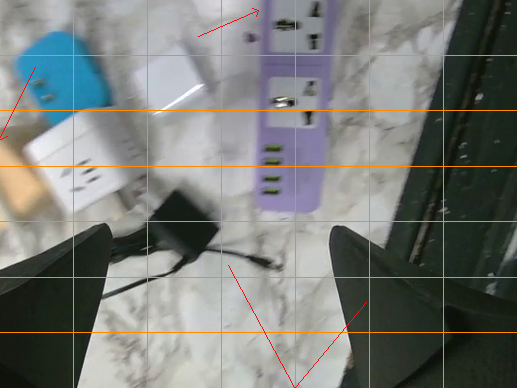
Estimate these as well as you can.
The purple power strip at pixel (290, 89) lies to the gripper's right.
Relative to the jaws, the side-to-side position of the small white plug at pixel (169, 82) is 0.040 metres to the left.
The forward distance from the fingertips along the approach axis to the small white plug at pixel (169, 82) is 0.141 metres.
